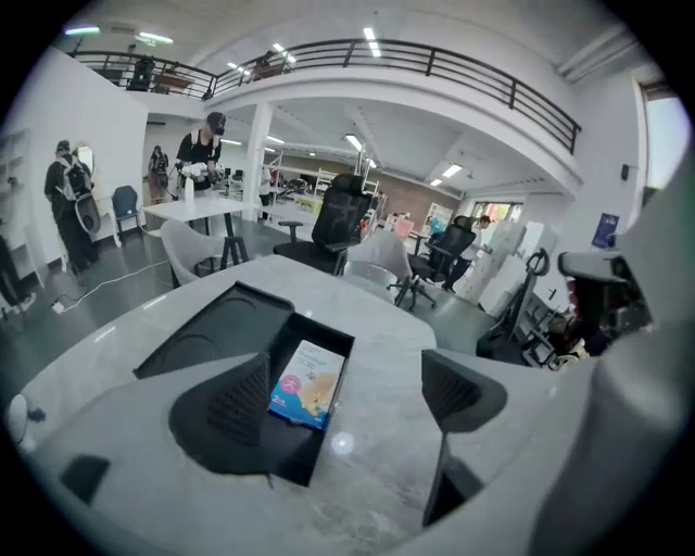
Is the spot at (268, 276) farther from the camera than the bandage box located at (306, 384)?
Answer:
Yes.
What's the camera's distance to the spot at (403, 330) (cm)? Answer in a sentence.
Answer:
Measured from the camera, the spot at (403, 330) is 43.2 centimetres away.
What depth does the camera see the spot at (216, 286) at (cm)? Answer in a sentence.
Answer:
The depth of the spot at (216, 286) is 37.9 centimetres.
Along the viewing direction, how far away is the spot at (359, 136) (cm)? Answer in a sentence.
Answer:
Seen from the camera, the spot at (359, 136) lies at a depth of 355.4 centimetres.
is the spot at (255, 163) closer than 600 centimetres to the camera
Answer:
Yes.
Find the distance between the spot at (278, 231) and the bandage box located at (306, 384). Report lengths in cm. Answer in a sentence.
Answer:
As the crow flies, the spot at (278, 231) to the bandage box located at (306, 384) is 325.6 centimetres.
